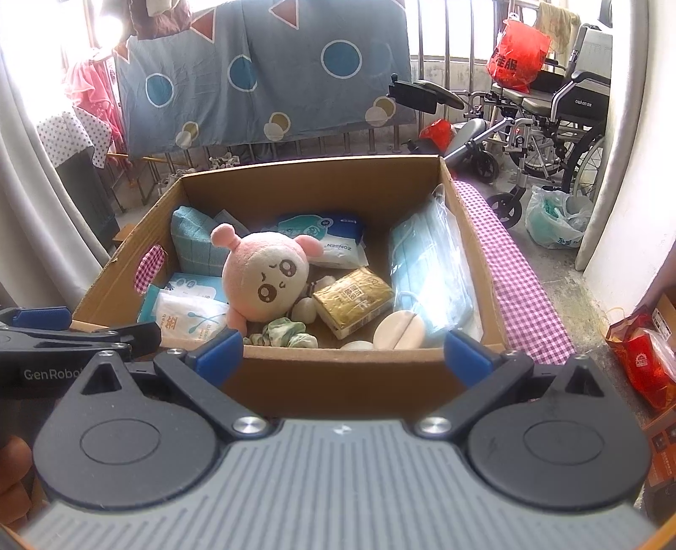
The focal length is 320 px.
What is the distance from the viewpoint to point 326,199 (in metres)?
0.432

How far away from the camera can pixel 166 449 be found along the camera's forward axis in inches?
1.83

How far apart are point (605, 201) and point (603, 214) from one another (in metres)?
0.047

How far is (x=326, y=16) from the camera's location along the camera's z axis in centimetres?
122.3

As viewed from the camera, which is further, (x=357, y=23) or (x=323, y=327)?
(x=357, y=23)

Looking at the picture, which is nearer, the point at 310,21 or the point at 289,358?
the point at 289,358

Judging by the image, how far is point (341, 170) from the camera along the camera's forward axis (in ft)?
1.317

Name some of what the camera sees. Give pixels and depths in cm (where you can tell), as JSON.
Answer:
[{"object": "wheelchair", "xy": [545, 114], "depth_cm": 87.1}, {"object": "face mask pack", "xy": [427, 262], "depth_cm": 32.8}, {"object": "pink plush toy", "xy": [264, 279], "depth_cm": 31.1}, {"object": "red bag", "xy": [642, 360]}, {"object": "green scrunchie", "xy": [283, 332], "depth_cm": 29.9}, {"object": "open cardboard box", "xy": [320, 173], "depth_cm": 40.5}]

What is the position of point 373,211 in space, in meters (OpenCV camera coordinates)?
(0.044, -0.072, 0.439)

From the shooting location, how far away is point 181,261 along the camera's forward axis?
0.399 m

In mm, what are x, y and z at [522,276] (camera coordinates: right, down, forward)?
(237, 18, 369)

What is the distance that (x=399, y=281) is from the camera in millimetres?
353

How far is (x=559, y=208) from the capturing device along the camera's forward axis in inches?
39.89

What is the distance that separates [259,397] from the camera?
22.0cm

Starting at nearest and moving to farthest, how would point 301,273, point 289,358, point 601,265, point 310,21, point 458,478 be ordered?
point 458,478 → point 289,358 → point 301,273 → point 601,265 → point 310,21

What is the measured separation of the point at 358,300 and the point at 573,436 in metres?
0.288

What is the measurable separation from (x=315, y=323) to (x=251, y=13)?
162.5cm

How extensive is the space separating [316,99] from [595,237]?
1.460 metres
